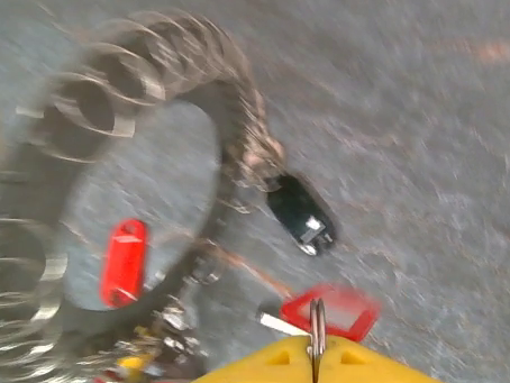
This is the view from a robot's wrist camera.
> Which side of the red-tagged key seen at <120, 288> do I nudge, left or right, so it ends up closer to the middle of the image?
Left.
> With a dark bar growing down from the image's top, would the black tag seen at <293, 203> stay uncovered longer than the red tag seen at <351, 310>?
No.
> If a flashlight at the black tag seen at <293, 203> were aimed straight at the red-tagged key seen at <120, 288>, which way across the photo would its beam point, left or right?
Left.
> If you swept your eyes down from the top edge of the picture, which of the black tag seen at <293, 203> or the red tag seen at <351, 310> would you come to first?
The black tag.
